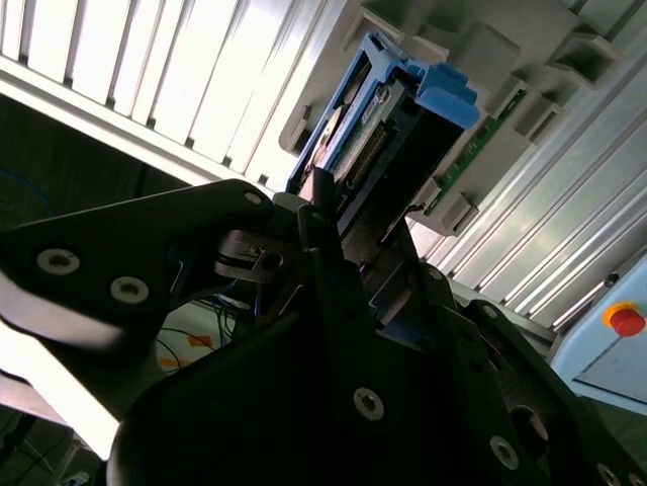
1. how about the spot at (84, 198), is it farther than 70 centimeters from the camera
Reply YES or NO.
YES.
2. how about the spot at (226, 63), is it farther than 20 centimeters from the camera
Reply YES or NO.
YES.
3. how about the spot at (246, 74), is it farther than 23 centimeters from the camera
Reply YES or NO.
YES.
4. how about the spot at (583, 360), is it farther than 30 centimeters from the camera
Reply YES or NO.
YES.
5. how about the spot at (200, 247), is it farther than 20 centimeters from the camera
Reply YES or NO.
NO.
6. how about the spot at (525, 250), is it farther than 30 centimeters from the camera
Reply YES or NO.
YES.
